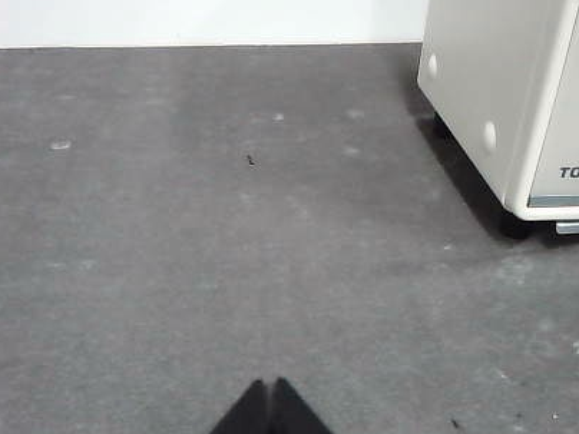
**If the end effector wanted to touch the cream-white toaster oven, how should it shift along each of its own axes? A rough figure will do.**
6 inches to the right; 2 inches up; 9 inches forward

